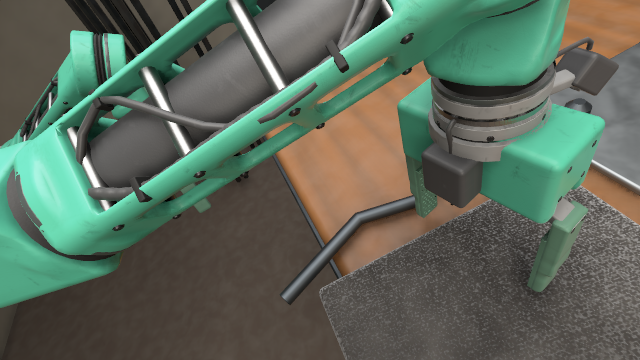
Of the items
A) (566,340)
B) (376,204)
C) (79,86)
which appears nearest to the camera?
(566,340)

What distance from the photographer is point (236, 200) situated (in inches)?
63.28

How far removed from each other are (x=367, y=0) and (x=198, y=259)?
4.798 ft

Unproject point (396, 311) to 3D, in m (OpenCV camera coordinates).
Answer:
(0.068, 0.117, 0.303)

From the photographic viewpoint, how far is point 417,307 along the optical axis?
0.299 meters

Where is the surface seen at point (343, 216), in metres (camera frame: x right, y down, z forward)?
(0.028, 0.044, 0.409)

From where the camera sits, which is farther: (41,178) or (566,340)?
(566,340)

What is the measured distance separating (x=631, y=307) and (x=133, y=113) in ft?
1.178

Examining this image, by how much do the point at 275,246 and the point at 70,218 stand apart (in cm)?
122.0

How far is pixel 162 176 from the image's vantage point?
5.91 inches

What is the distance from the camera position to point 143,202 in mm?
157

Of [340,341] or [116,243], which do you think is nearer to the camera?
[116,243]

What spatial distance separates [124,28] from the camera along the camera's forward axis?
1.087 m

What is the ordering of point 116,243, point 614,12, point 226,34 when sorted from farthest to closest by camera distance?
point 226,34 > point 614,12 > point 116,243

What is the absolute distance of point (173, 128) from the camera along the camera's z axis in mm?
153

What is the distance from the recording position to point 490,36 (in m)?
0.160

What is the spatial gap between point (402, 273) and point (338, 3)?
0.257 metres

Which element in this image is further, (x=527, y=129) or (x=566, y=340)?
(x=566, y=340)

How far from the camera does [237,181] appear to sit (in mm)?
1641

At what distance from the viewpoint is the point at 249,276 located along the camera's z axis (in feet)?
4.250

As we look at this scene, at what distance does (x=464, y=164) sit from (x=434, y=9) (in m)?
0.103

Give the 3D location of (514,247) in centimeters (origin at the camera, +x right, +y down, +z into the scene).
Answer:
(17.7, 6.1, 30.9)

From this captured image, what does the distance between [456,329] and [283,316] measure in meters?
0.960
